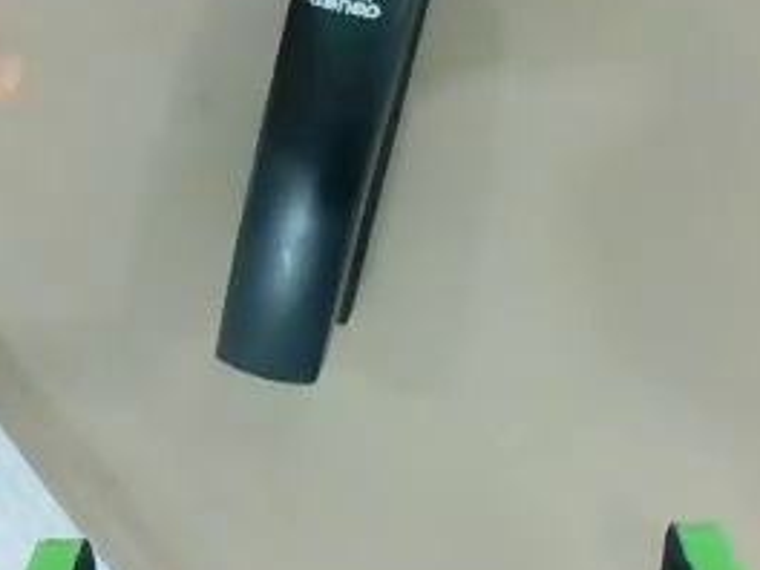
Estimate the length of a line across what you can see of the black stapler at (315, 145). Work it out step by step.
True size ≈ 3.1 cm
Opposite edges: (260, 131), (386, 163)
Size in pixels = √((386 − 260)² + (163 − 131)²) = 130 px
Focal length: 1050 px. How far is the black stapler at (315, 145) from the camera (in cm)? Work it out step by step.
Distance = focal length × true size / size in pixels = 1050 × 3.1 / 130 = 25.0 cm
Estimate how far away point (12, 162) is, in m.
0.31
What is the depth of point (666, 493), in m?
0.33
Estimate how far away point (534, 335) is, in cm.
30.6
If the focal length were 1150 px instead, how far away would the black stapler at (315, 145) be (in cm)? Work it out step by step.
Distance = focal length × true size / size in pixels = 1150 × 3.1 / 130 = 27.4 cm
